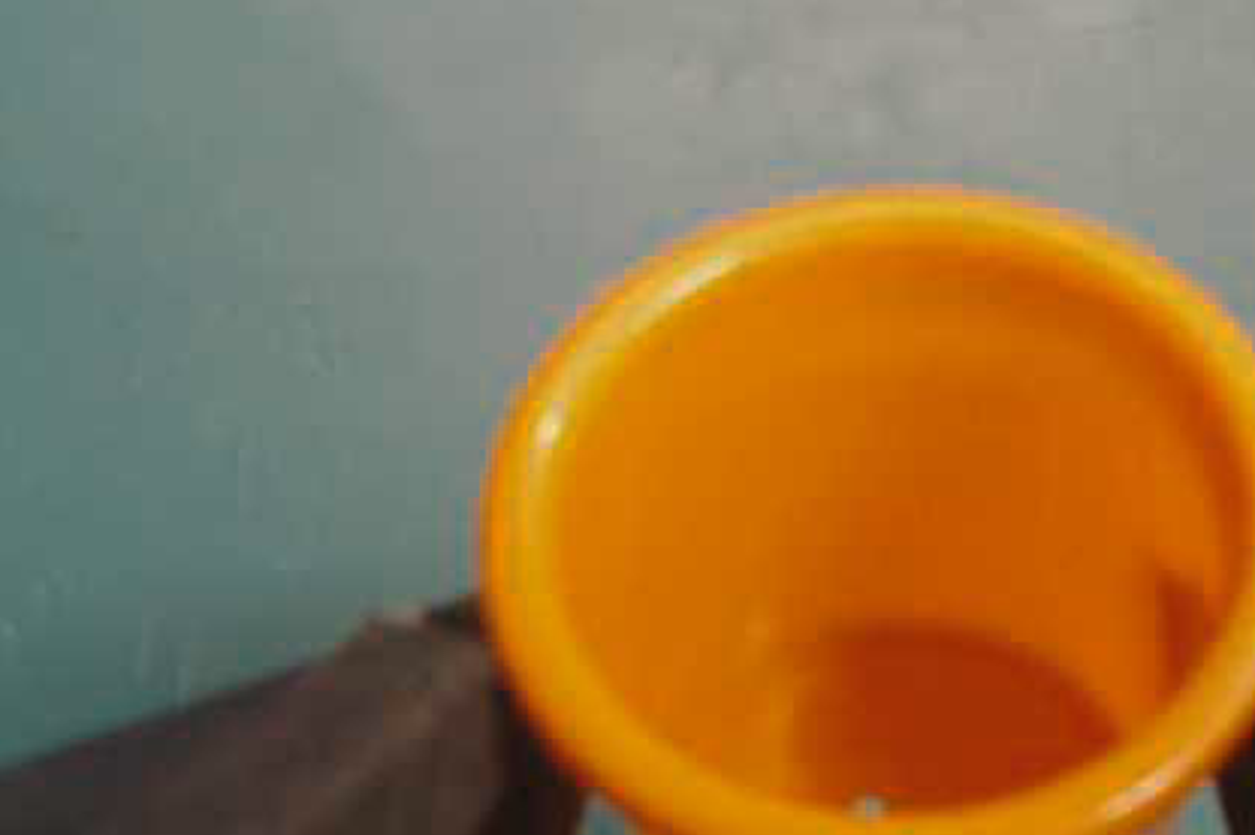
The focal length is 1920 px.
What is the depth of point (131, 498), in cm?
25.3
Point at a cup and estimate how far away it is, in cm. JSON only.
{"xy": [903, 501], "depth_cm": 15.7}
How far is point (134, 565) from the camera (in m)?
0.248
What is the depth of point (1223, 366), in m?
0.132
